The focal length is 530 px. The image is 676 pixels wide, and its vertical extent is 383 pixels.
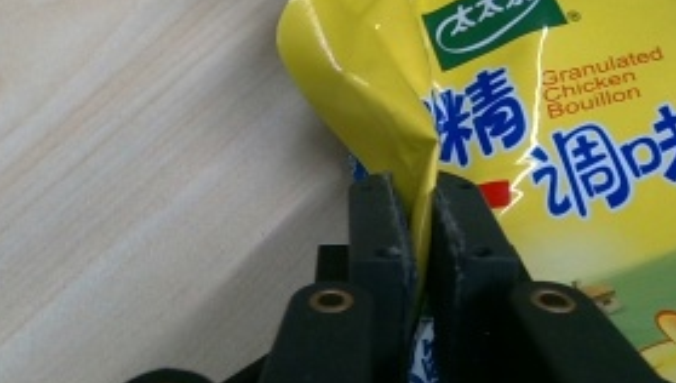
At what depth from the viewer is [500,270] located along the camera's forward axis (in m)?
0.072

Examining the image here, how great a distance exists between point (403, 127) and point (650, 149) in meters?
0.059

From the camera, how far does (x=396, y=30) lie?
10.5cm

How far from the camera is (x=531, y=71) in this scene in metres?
0.117

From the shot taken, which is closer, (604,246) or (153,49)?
(604,246)

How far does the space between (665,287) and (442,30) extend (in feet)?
0.235

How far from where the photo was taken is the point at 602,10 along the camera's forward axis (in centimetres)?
12.5

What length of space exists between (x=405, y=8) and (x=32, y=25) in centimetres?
9.1

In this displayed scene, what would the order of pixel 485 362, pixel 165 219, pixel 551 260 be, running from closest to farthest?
pixel 485 362 → pixel 551 260 → pixel 165 219

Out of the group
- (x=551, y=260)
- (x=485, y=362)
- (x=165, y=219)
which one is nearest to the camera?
(x=485, y=362)

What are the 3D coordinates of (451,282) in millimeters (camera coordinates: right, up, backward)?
(16, -13, -75)

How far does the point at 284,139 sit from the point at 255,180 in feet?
0.041

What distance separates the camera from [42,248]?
11.4 centimetres

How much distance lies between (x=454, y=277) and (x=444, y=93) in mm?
50

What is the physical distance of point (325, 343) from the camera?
61 mm

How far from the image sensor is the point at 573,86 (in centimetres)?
11.8

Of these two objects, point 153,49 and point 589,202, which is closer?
point 589,202

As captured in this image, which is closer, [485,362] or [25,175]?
[485,362]

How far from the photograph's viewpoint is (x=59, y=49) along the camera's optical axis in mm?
129

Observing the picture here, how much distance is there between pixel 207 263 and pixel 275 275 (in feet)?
0.049

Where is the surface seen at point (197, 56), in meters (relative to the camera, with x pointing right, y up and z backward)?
(-0.035, 0.033, -0.132)

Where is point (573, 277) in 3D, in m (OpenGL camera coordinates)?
(0.044, -0.016, -0.097)

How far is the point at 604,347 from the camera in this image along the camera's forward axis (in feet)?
0.193
